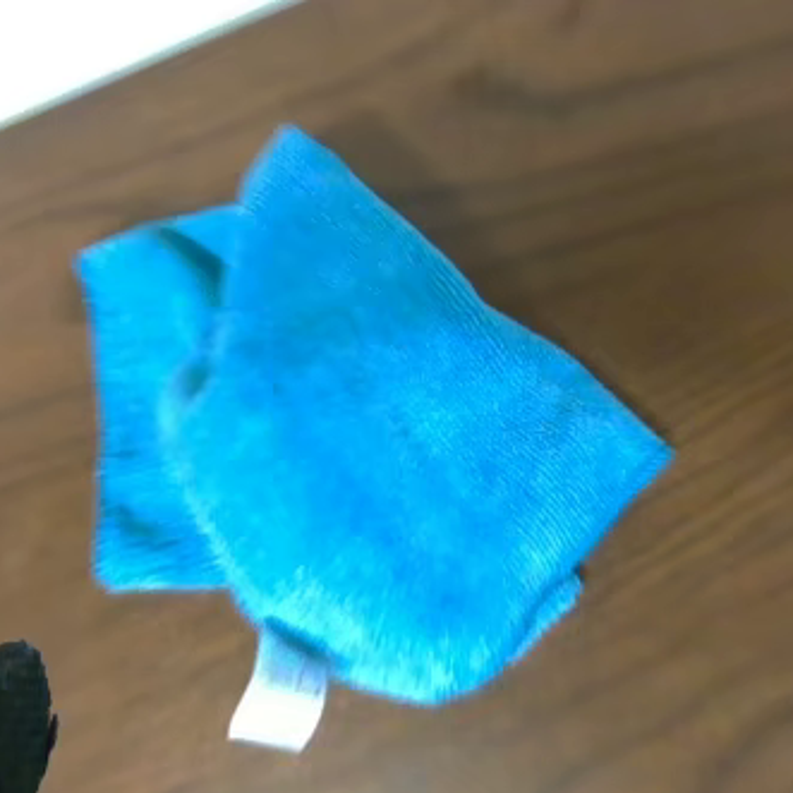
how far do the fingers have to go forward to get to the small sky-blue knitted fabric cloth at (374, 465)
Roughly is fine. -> Counting only the direction the gripper points, the small sky-blue knitted fabric cloth at (374, 465) is ahead of the jaw tips by 12 centimeters.
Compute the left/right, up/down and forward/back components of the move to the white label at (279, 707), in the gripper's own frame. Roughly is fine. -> Measured from the fingertips in the gripper frame, the white label at (279, 707) lies 4 centimeters left, 8 centimeters down and 9 centimeters forward.
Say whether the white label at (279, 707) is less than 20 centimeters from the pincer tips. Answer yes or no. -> yes
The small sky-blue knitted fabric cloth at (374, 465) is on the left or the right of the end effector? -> To reach the small sky-blue knitted fabric cloth at (374, 465), the hand has to go left.
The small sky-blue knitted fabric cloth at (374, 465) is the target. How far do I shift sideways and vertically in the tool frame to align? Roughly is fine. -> The alignment correction needed for the small sky-blue knitted fabric cloth at (374, 465) in the end effector's frame is 1 centimeter to the left and 3 centimeters down.
